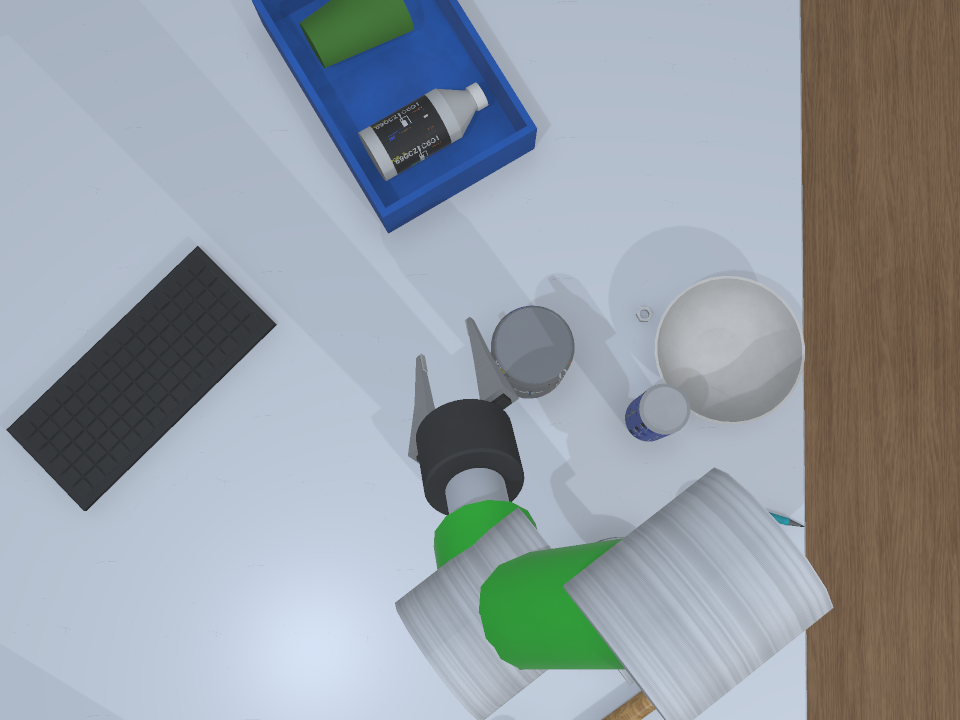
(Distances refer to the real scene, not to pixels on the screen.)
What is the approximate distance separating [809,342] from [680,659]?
168.2 cm

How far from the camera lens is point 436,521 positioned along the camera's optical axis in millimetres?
1332

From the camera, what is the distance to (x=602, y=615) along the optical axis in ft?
1.989

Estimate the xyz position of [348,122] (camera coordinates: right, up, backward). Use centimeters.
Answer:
(-15.6, 28.1, -138.9)

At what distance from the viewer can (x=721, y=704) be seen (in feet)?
4.280

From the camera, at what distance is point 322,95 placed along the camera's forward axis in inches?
54.84

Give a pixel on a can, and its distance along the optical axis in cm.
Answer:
[657, 413], 121.2 cm

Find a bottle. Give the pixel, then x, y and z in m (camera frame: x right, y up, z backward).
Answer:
(421, 128), at (-0.066, 0.261, -1.323)

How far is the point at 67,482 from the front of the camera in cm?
132.2

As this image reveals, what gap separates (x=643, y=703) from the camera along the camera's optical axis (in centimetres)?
128.0

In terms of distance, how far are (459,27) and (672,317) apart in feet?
1.366

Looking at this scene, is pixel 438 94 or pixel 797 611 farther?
pixel 438 94

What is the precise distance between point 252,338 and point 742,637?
85.8 centimetres

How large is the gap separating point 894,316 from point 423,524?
48.46 inches

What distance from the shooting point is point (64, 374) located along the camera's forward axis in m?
1.342

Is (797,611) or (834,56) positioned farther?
(834,56)

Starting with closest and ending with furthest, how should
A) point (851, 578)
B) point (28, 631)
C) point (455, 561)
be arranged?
point (455, 561), point (28, 631), point (851, 578)

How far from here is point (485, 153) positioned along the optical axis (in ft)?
4.294

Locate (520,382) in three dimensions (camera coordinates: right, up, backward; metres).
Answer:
(0.042, -0.024, -1.229)
